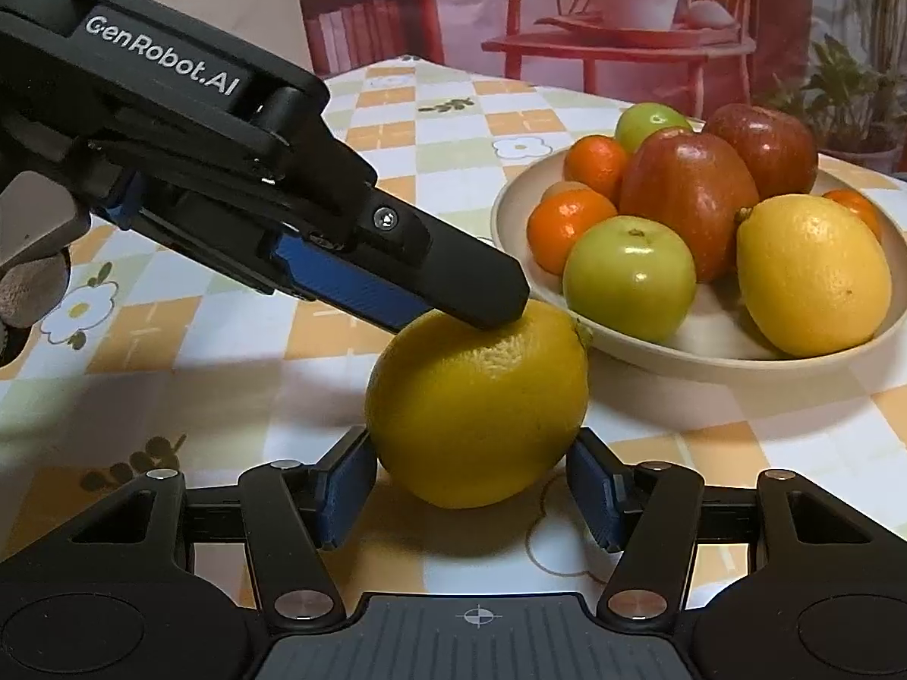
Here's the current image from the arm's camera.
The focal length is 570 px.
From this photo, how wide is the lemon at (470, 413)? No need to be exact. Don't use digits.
Five centimetres.
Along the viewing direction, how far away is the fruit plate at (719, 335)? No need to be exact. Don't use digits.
Twenty centimetres.
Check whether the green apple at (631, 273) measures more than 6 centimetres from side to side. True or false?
False.
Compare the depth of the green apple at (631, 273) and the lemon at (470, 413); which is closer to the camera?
The lemon.
